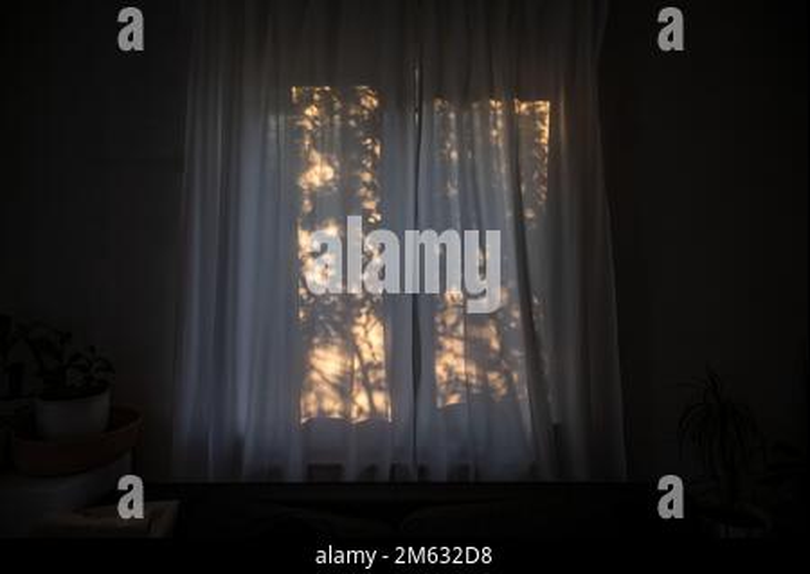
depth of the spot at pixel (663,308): 1.52 m
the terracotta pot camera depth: 1.15 m
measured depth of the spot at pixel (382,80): 1.43 m
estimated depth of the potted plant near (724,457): 1.30 m
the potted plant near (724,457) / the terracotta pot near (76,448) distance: 1.55 m
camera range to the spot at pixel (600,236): 1.44 m
